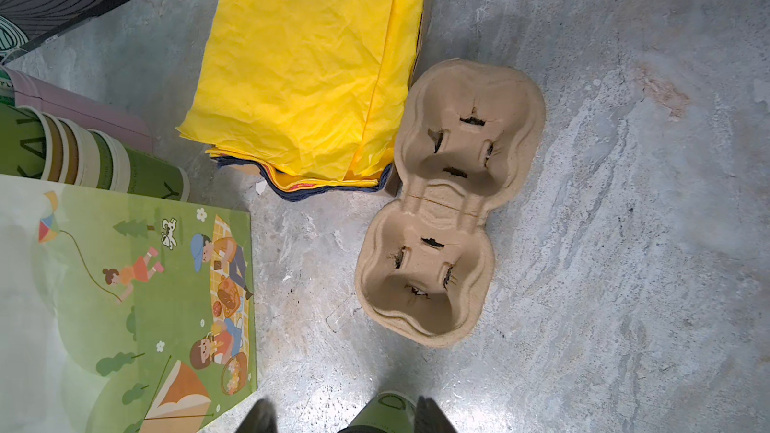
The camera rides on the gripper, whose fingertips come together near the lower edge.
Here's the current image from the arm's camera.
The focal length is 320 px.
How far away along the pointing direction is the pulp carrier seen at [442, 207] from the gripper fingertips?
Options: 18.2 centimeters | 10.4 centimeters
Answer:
18.2 centimeters
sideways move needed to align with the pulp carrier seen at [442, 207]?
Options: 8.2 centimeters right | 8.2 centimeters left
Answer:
8.2 centimeters right
